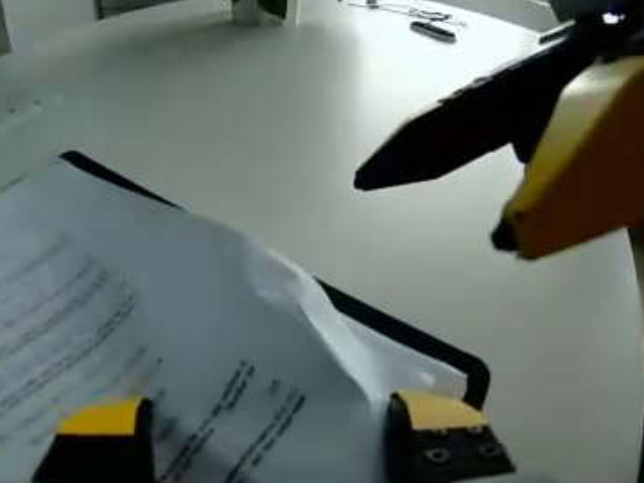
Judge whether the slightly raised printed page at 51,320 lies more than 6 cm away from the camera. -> Yes
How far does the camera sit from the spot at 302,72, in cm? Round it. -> I'd estimate 40 cm.
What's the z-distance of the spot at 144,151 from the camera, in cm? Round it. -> Somewhere near 25 cm.
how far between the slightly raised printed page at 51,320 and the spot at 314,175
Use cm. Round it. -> Around 17 cm, point to point.
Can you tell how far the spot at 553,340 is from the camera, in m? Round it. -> Looks like 0.16 m.
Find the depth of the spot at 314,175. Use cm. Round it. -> Its depth is about 24 cm.
